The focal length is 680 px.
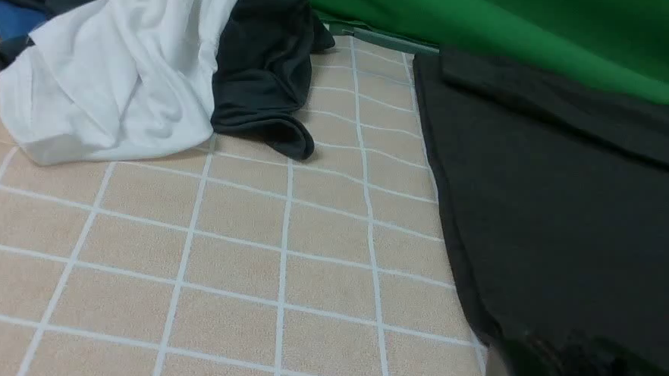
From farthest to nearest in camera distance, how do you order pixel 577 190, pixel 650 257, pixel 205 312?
pixel 577 190, pixel 650 257, pixel 205 312

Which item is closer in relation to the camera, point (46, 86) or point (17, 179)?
point (17, 179)

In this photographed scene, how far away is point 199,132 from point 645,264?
0.281 meters

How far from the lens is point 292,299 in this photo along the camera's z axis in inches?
12.45

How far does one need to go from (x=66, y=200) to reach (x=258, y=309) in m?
0.110

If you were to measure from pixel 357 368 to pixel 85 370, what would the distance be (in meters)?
0.112

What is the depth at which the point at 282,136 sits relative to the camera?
0.423m

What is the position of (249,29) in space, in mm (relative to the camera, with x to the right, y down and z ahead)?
(-59, -111, 481)

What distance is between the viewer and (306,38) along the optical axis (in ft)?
1.710

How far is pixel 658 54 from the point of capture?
0.677 meters

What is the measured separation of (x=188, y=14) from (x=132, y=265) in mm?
189

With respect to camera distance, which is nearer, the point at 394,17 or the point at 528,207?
the point at 528,207

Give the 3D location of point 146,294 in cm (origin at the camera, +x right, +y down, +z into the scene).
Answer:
(-8.2, 4.6, 29.2)

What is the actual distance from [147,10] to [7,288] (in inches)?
8.22

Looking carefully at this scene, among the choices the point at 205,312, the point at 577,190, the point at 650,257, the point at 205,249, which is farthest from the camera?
the point at 577,190

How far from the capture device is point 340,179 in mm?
413

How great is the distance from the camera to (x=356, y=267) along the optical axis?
0.349 meters

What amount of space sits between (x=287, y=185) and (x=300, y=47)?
0.523 ft

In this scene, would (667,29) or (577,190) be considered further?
(667,29)

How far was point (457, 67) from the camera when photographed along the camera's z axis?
59.3 cm

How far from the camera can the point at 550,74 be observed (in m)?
0.653

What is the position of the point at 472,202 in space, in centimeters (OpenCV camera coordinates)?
(8.6, 0.9, 43.3)

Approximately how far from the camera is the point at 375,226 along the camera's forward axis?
0.384 meters
